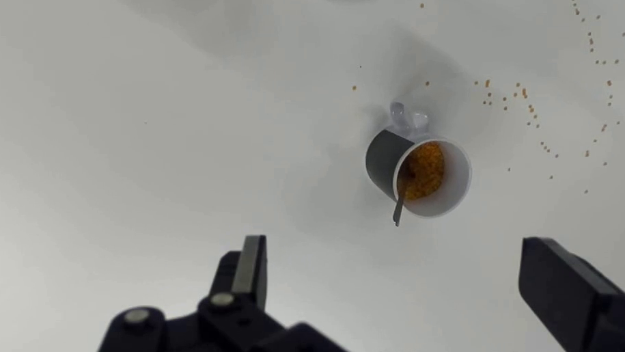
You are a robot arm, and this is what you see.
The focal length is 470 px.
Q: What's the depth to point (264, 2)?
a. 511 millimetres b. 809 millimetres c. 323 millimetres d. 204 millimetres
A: a. 511 millimetres
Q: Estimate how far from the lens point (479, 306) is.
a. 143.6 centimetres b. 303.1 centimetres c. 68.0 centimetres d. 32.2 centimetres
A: c. 68.0 centimetres
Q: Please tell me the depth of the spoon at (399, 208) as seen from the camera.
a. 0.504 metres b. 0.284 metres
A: a. 0.504 metres
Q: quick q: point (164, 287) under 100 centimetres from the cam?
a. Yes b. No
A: a. Yes
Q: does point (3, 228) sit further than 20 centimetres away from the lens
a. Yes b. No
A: a. Yes
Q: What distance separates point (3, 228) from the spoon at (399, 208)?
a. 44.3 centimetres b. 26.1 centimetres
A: a. 44.3 centimetres
